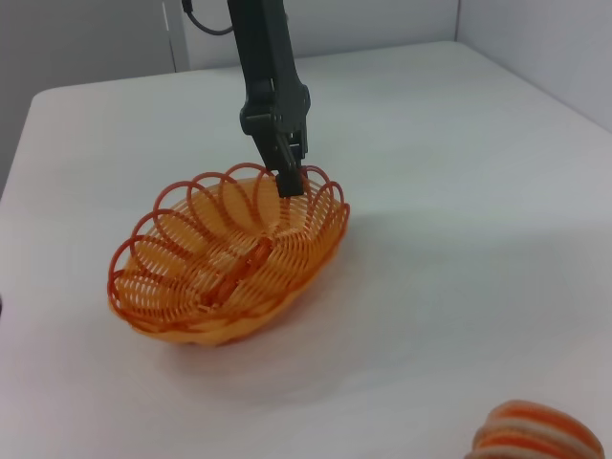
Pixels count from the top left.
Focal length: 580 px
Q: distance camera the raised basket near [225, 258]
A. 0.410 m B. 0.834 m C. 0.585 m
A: A
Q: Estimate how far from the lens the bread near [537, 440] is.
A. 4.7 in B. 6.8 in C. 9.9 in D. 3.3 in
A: C
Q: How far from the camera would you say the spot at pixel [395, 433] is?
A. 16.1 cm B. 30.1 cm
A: B
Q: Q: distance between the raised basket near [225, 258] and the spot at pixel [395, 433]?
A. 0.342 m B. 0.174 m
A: B
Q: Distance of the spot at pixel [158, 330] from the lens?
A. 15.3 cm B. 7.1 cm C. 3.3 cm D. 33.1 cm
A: D
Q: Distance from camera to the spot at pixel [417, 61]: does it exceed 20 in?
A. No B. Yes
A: B
